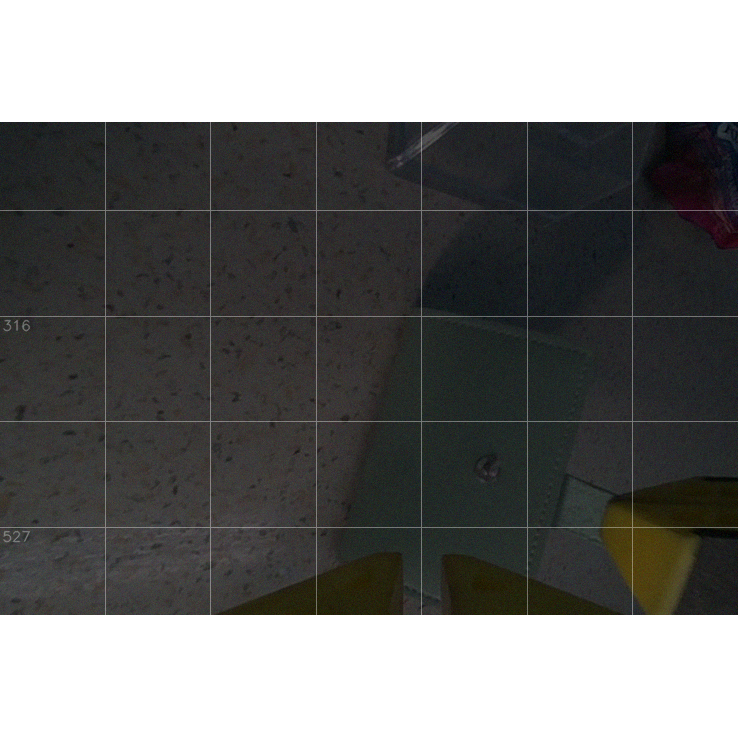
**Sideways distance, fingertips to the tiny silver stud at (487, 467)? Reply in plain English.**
I need to move sideways to line up with the tiny silver stud at (487, 467), and the move is 2.4 centimeters right.

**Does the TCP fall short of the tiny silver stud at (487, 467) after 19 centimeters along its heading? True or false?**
False.

